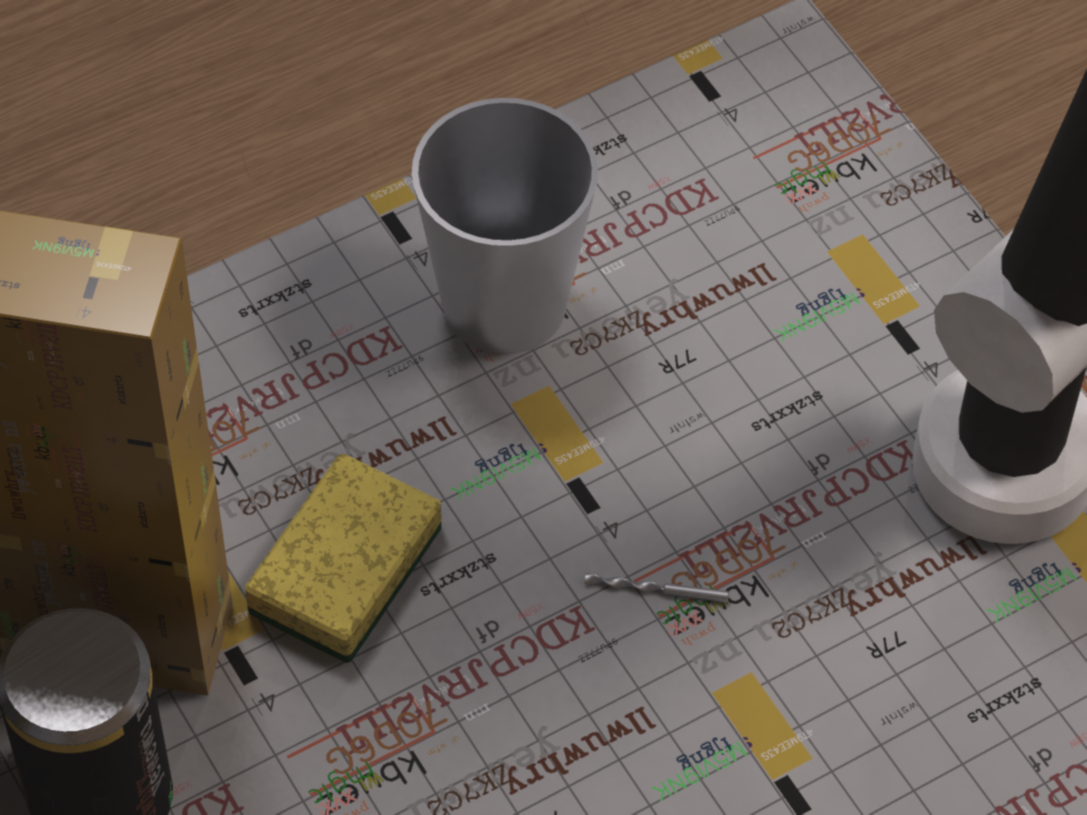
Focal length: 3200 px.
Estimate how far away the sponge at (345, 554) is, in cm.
155.7
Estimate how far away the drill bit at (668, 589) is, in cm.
152.2
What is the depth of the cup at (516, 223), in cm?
164.5
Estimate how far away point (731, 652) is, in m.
1.512
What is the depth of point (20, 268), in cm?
126.8
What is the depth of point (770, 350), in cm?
160.7
